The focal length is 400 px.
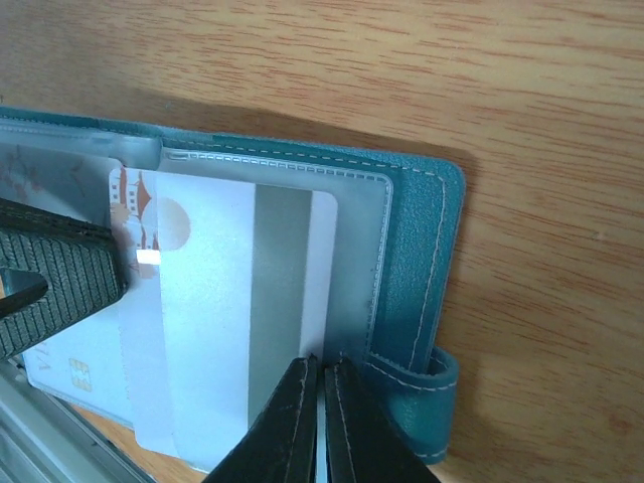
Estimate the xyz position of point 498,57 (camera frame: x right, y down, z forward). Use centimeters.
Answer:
(3.4, -3.5, 7.5)

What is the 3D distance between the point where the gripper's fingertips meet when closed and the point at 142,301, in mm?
50

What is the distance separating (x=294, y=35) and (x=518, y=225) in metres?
0.067

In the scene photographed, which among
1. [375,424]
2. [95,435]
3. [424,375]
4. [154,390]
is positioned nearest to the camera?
[375,424]

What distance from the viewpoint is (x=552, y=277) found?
7.6cm

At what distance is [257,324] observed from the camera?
93 mm

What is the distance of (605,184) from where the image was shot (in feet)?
0.229

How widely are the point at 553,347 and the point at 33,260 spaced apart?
110 millimetres

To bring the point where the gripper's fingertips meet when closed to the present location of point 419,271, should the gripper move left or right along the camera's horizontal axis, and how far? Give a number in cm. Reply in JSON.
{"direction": "right", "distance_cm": 2.0}

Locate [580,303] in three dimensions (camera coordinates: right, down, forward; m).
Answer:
(0.050, 0.012, 0.074)

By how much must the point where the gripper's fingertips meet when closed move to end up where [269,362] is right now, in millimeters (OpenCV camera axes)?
(-13, -4, 0)

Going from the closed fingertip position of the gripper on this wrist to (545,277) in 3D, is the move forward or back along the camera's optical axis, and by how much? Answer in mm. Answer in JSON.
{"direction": "back", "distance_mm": 19}

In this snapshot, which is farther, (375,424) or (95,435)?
(95,435)

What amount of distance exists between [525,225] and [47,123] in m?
0.133

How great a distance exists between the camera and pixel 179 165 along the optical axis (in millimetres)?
99

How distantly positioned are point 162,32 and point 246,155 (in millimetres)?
56

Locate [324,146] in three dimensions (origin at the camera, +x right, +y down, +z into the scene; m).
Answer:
(0.001, -0.021, 0.088)

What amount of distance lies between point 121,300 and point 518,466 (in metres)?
0.103

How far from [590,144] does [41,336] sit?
0.121 metres

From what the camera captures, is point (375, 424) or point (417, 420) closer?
point (375, 424)

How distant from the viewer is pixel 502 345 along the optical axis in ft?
0.271

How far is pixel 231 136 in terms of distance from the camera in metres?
0.098

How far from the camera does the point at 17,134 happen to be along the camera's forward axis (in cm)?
11.7

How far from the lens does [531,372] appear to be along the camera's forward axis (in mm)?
81

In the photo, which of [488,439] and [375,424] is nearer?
[375,424]

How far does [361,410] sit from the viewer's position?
0.221ft

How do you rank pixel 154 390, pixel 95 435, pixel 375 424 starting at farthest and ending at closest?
pixel 95 435 > pixel 154 390 > pixel 375 424
